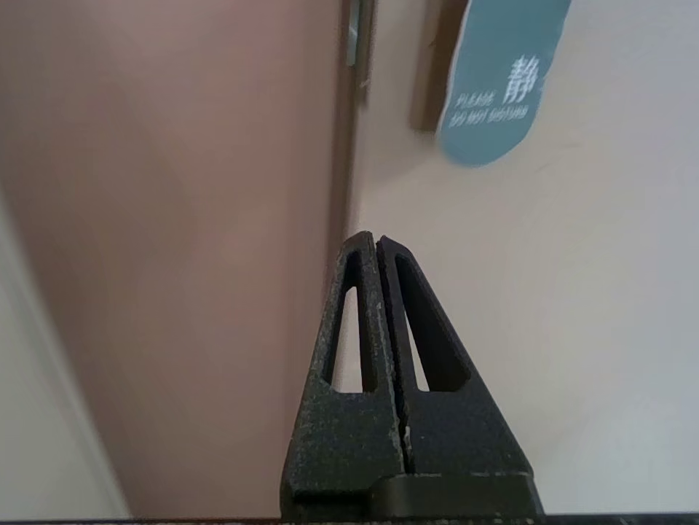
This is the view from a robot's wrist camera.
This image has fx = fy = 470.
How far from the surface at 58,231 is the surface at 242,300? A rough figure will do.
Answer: 20 centimetres
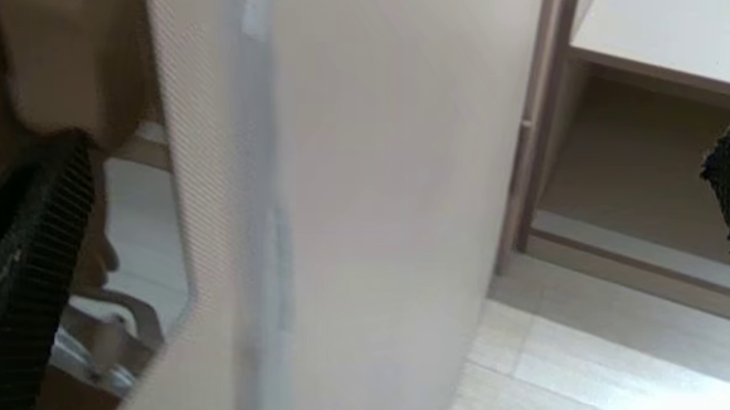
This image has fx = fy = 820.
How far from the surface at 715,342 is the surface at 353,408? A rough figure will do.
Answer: 86 centimetres
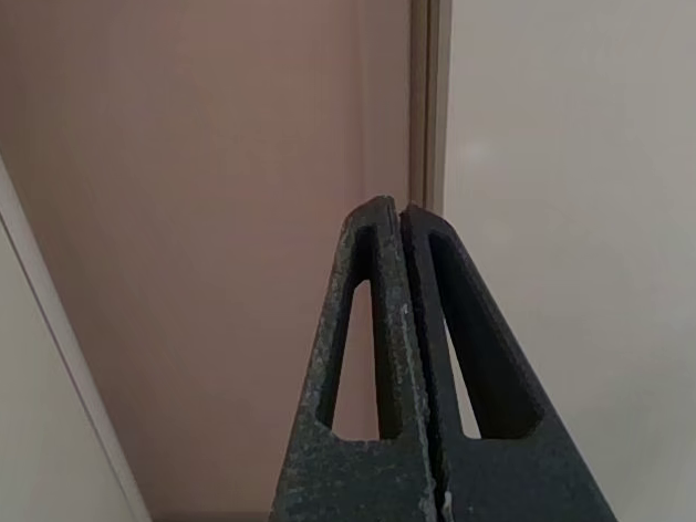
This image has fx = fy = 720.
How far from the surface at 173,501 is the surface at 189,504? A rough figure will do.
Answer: 2 centimetres
